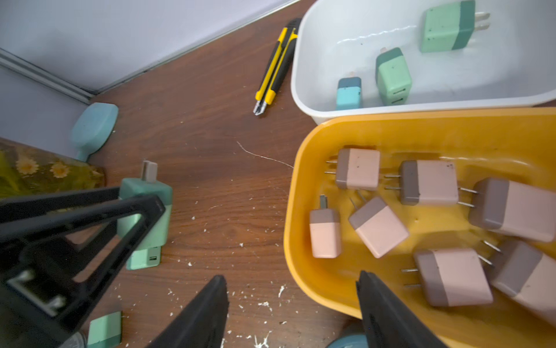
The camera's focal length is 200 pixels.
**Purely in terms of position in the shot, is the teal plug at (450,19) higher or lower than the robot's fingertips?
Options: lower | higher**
higher

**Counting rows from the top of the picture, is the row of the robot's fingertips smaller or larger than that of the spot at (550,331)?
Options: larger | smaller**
smaller

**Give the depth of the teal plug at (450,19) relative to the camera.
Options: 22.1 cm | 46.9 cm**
22.1 cm

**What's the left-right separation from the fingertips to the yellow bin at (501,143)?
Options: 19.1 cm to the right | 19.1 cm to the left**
19.1 cm to the right

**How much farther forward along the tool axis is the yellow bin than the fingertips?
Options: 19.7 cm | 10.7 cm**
10.7 cm

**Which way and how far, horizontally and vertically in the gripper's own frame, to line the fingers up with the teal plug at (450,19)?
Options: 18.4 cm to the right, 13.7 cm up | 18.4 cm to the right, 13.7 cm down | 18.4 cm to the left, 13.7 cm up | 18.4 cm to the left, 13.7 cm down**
18.4 cm to the right, 13.7 cm up

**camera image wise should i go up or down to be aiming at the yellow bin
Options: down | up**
up

